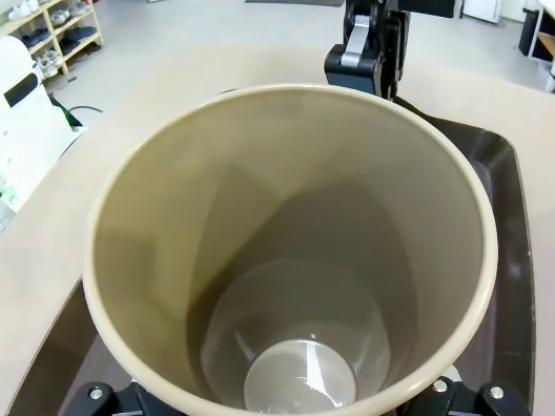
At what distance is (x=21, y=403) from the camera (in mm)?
174

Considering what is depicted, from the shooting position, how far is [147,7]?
3.425m

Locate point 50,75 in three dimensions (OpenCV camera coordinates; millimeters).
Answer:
(-1708, -1009, 2403)

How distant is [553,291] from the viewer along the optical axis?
226 mm

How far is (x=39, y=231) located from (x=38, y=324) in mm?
97

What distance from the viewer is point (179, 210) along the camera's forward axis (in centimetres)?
11.4

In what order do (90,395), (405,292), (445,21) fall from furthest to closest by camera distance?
(445,21) → (405,292) → (90,395)

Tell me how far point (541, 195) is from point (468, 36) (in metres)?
2.905

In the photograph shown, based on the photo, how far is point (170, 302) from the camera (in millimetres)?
114

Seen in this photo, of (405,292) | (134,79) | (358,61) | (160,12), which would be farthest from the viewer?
(160,12)

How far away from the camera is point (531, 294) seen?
197 mm

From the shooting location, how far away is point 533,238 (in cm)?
25.9

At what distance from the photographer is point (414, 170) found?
102 millimetres

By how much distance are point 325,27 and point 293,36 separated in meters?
0.281

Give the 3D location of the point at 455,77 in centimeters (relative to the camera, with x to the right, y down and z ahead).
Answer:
(22.5, -16.9, 43.0)

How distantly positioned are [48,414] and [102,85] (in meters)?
2.579

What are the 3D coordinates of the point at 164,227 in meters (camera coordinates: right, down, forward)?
(-0.034, 0.006, 0.110)

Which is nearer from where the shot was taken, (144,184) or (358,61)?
(144,184)

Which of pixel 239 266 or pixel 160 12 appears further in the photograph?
pixel 160 12

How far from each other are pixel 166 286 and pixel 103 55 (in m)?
3.180

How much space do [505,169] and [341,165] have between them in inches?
9.61

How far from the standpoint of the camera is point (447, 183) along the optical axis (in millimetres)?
91
